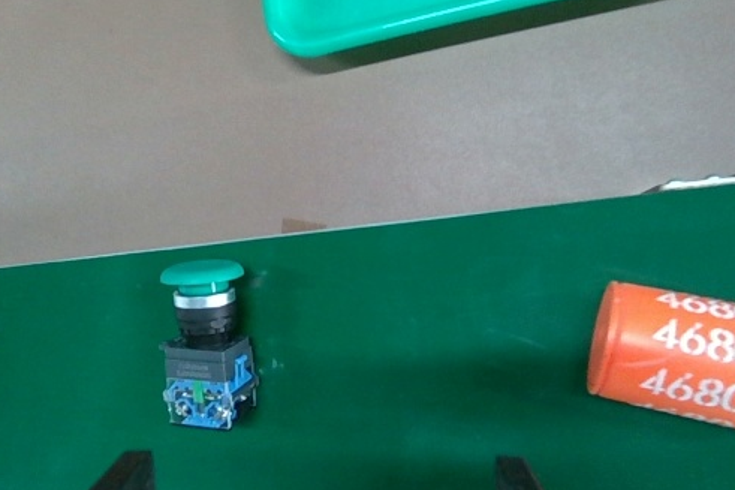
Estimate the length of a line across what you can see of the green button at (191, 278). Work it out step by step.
Actual size ≈ 4.0 cm
Edge pixels: (162, 281), (242, 273)
Size in the image = √((242 - 162)² + (281 - 273)²) = 80 px
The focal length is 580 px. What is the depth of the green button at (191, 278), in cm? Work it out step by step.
Distance = focal length · actual size / size in the image = 580 · 4.0 / 80 = 29.0 cm
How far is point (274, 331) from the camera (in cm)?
28.9
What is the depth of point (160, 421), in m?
0.31
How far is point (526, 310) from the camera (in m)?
0.26
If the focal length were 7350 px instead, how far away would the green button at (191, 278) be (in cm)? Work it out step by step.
Distance = focal length · actual size / size in the image = 7350 · 4.0 / 80 = 367.5 cm
